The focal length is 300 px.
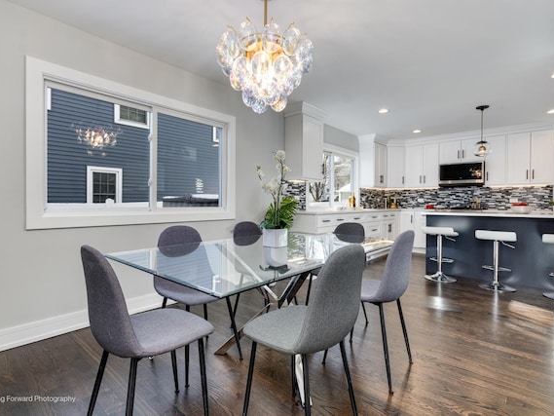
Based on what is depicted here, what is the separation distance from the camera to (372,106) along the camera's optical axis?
4.43 meters

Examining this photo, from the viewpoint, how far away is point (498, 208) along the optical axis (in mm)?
5934

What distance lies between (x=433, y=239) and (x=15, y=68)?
508cm

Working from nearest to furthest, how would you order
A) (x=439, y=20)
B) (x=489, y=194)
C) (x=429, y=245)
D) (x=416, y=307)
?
(x=439, y=20) → (x=416, y=307) → (x=429, y=245) → (x=489, y=194)

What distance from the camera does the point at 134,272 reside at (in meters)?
2.92

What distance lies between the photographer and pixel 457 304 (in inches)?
124

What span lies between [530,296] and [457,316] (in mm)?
1322

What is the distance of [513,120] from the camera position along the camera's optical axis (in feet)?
16.7

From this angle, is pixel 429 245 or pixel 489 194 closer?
pixel 429 245

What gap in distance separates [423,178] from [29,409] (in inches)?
273

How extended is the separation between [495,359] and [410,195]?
17.5 feet

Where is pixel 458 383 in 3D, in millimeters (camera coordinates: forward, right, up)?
(1769, 1087, -1051)

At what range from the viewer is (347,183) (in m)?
6.22

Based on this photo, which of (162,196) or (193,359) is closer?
(193,359)

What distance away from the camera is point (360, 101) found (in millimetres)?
4224

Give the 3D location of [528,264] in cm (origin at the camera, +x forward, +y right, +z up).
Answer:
(378, 322, -72)

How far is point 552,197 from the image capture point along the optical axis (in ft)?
17.7

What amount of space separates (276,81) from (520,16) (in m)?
2.02

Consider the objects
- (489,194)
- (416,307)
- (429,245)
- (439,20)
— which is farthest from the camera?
(489,194)

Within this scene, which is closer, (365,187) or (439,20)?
(439,20)

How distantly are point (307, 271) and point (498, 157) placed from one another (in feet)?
19.5

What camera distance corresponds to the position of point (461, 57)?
294cm

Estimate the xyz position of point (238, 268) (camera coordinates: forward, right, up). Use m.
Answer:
(1.64, -0.22, -0.33)
